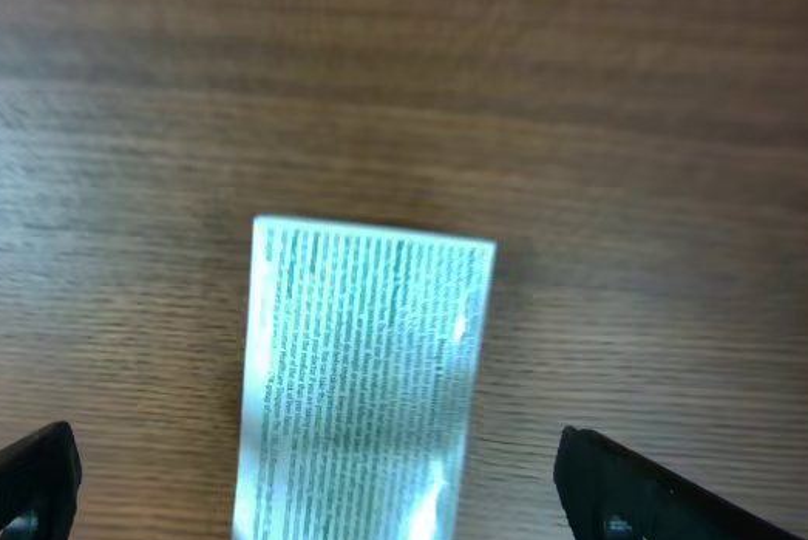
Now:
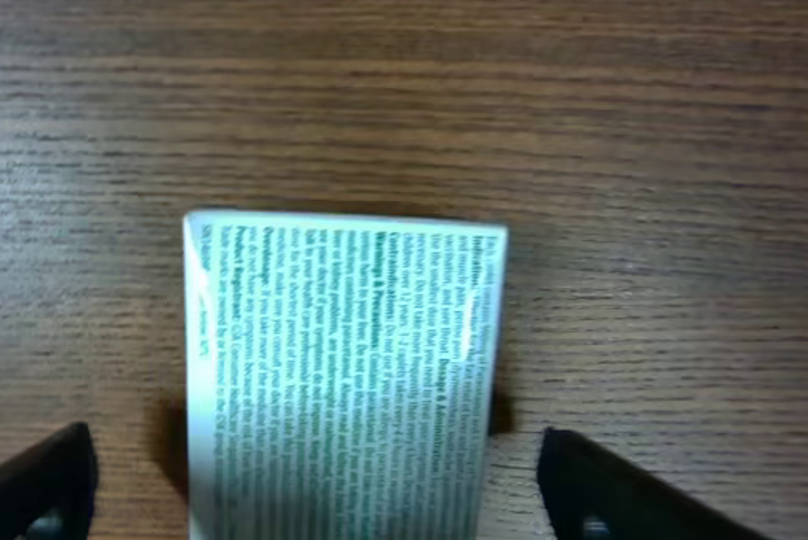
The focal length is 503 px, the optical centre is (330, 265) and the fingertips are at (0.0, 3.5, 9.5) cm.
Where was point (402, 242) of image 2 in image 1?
[416, 249]
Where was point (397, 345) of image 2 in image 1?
[408, 326]
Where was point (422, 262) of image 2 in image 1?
[430, 265]
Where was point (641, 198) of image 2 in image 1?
[605, 230]
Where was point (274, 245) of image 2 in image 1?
[320, 245]
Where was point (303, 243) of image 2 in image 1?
[342, 246]
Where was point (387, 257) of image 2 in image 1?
[404, 260]
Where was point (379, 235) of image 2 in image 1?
[399, 243]
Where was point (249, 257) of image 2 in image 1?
[301, 253]
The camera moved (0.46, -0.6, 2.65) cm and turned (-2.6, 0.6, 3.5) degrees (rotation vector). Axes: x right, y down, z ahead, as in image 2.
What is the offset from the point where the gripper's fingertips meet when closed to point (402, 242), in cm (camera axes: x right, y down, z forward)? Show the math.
In image 1: (416, 249)
Lens distortion: small
Corrected for the turn = (416, 249) rotated by (2.6, -0.6, -3.5) degrees = (409, 221)
Parallax in y = 221 - 242 = -21 px
Pixels from centre = 221 - 265 = -44 px
Depth = (focal length · move down - pixels from centre · move ahead) / parallax = (503 · (-0.6) - (-44) · 2.65) / (-21) = (-301.8 - (-116.6)) / (-21) = -185.2 / (-21) = 8.8 cm
Right of the camera = (x - centre x) · depth / focal length = (402 - 330) · 8.8 / 503 = 1.3 cm
Down from the camera = (y - centre y) · depth / focal length = (242 - 265) · 8.8 / 503 = -0.4 cm
From the fingertips = (right, down, depth) - fingertips = (1.3, -0.4, 8.8) - (0.0, 3.5, 9.5) = (1.3, -3.9, -0.7) cm
Between the fingers? no
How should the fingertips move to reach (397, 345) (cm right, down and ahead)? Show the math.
In image 1: (408, 326)
Lens distortion: small
Corrected for the turn = (408, 326) rotated by (2.6, -0.6, -3.5) degrees = (405, 298)
Parallax in y = 298 - 345 = -47 px
Pixels from centre = 298 - 265 = 33 px
Depth = (focal length · move down - pixels from centre · move ahead) / parallax = (503 · (-0.6) - 33 · 2.65) / (-47) = (-301.8 - 87.45) / (-47) = -389.25 / (-47) = 8.3 cm
Right of the camera = (x - centre x) · depth / focal length = (397 - 330) · 8.3 / 503 = 1.1 cm
Down from the camera = (y - centre y) · depth / focal length = (345 - 265) · 8.3 / 503 = 1.3 cm
From the fingertips = (right, down, depth) - fingertips = (1.1, 1.3, 8.3) - (0.0, 3.5, 9.5) = (1.1, -2.2, -1.2) cm
Between the fingers? no
